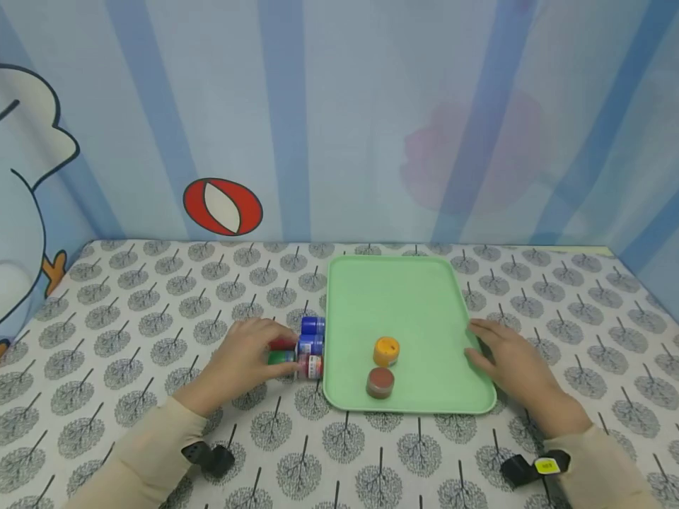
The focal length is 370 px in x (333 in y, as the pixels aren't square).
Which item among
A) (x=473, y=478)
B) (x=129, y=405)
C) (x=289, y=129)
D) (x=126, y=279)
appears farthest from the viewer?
(x=126, y=279)

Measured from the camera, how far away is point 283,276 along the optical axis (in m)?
0.633

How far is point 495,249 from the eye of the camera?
0.702 meters

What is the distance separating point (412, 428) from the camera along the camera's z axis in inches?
17.60

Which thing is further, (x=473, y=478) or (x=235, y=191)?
(x=235, y=191)

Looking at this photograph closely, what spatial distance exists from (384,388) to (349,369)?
57mm

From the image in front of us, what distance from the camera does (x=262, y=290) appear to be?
1.994 feet

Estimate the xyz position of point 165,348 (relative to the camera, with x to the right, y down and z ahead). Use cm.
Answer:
(-25.0, 14.8, 51.5)

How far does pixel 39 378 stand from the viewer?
1.542ft

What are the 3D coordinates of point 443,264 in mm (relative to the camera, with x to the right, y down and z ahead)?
(187, 21, 669)

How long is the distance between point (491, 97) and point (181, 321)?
57.7cm

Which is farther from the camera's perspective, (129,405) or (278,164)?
(278,164)

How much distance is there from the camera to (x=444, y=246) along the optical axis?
2.340 ft

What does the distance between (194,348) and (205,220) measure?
266mm

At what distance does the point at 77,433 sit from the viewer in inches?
16.54

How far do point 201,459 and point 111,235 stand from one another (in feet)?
1.706

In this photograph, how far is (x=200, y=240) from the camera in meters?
0.693

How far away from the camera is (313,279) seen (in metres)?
0.633

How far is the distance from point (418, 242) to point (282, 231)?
26.5 centimetres

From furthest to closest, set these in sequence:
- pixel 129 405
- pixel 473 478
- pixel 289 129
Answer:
pixel 289 129, pixel 129 405, pixel 473 478

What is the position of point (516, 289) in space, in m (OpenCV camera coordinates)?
(0.300, 0.066, 0.633)

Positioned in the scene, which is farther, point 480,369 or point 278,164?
point 278,164

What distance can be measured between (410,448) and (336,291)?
26.4 centimetres
